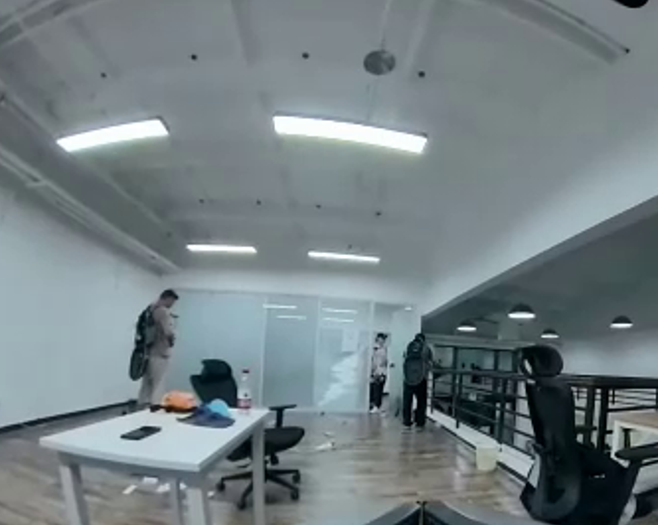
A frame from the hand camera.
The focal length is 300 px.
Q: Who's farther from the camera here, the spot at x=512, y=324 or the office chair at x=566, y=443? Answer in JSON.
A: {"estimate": "spot at x=512, y=324"}
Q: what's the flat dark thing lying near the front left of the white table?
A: it looks like a black smartphone.
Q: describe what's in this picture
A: a mostly empty office with white walls and a wooden floor, with a white table holding a few items, black office chairs, and some people standing toward the back.
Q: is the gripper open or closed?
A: i can't tell, since the gripper's jaws aren't clearly visible in the picture.
